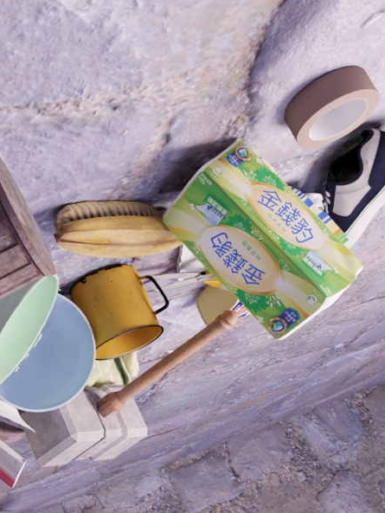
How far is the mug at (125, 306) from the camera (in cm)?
103.3
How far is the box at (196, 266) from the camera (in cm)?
107.7
